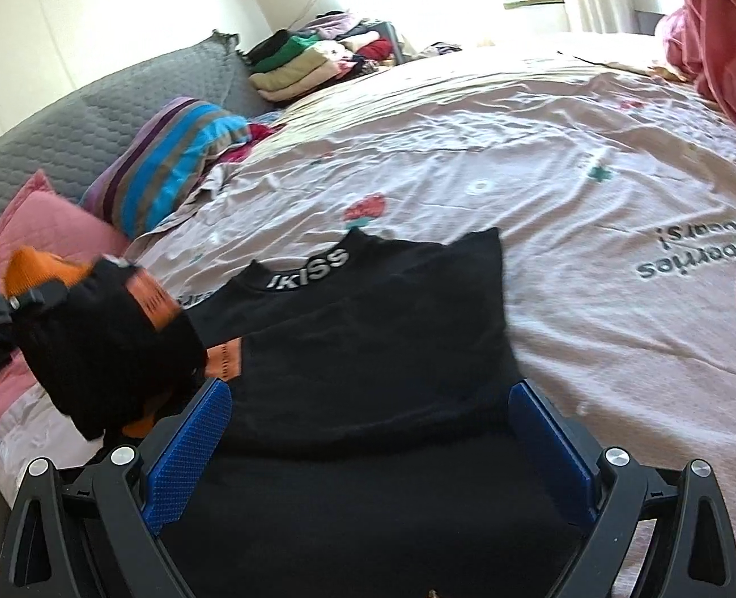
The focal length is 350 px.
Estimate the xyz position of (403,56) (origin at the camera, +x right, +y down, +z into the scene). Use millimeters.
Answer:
(257, -1754, 2066)

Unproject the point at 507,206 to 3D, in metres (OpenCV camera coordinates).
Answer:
(0.144, -0.094, 0.328)

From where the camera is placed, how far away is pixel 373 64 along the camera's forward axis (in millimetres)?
1650

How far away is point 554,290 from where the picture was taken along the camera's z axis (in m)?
0.23

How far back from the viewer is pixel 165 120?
0.84 metres

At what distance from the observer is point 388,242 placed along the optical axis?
1.089 feet

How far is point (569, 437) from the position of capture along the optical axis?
0.244ft

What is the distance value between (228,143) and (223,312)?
2.629 feet

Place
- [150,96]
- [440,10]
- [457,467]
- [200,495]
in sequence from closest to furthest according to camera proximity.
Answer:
[457,467] → [200,495] → [150,96] → [440,10]

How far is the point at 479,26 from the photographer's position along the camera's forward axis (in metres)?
1.90

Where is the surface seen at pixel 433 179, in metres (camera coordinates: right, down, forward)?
(0.084, -0.152, 0.420)

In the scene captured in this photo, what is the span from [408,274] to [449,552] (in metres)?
0.21

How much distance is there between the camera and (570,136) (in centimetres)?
37.4

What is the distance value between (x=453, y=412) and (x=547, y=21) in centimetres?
289.8

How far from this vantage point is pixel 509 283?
25.9cm

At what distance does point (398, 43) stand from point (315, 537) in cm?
271.5

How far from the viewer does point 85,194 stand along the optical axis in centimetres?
73.0

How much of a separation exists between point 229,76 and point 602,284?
187.0 cm

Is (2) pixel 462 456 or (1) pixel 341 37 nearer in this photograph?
(2) pixel 462 456

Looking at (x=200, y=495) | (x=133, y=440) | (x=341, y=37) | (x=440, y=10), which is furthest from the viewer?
(x=440, y=10)

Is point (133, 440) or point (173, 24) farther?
point (173, 24)

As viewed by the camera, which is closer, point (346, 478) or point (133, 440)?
point (346, 478)

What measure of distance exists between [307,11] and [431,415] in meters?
2.94
